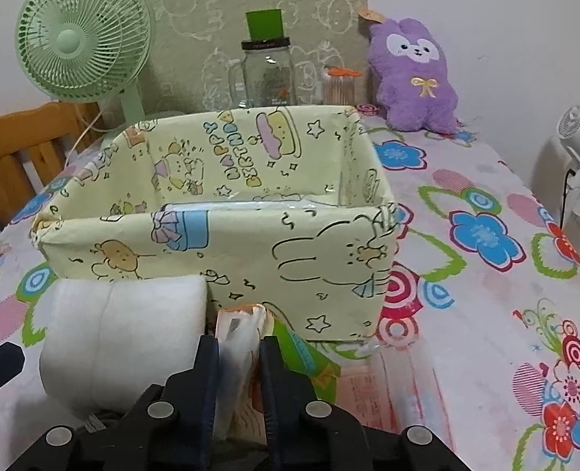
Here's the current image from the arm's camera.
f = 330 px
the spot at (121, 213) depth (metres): 0.230
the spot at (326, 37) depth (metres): 0.517
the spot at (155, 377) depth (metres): 0.123
